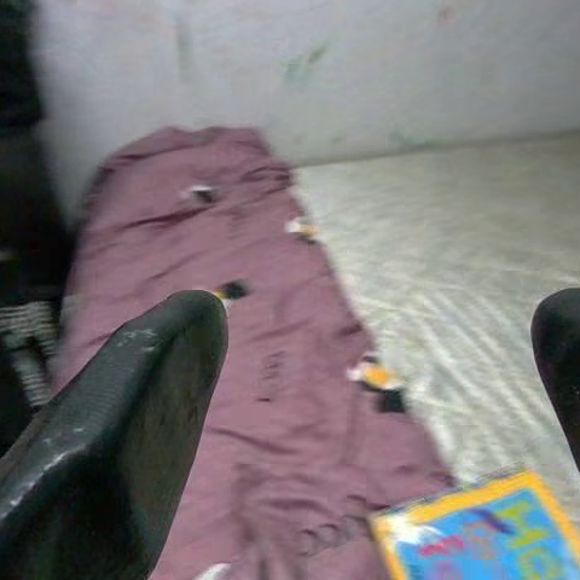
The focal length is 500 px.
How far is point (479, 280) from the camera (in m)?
0.85
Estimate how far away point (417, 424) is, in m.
0.56
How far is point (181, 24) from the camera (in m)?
1.17
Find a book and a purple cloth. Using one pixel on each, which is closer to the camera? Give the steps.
Book: pixel (498, 531), depth ≈ 44.6 cm
Purple cloth: pixel (300, 456), depth ≈ 52.3 cm
Comparison: 44.6 < 52.3
Closer to the camera: book
